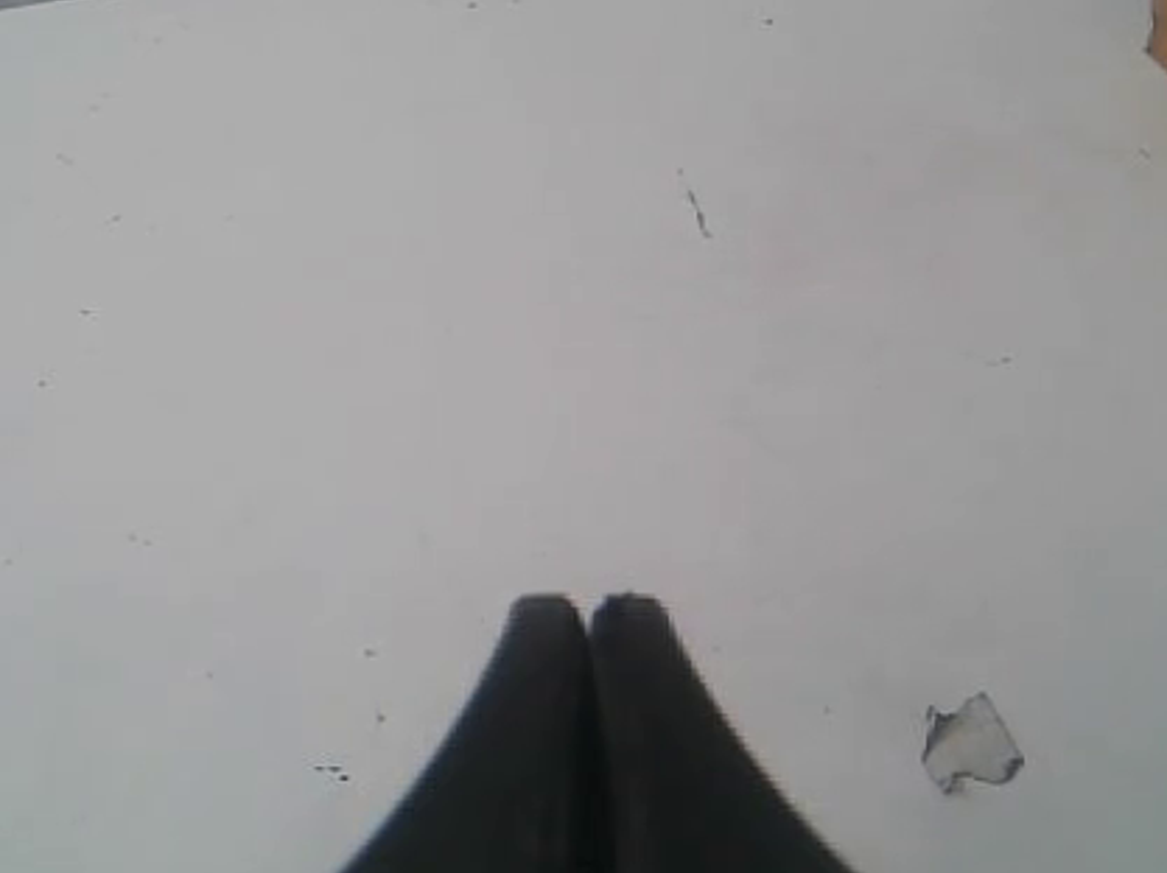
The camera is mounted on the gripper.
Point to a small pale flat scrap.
(969,748)
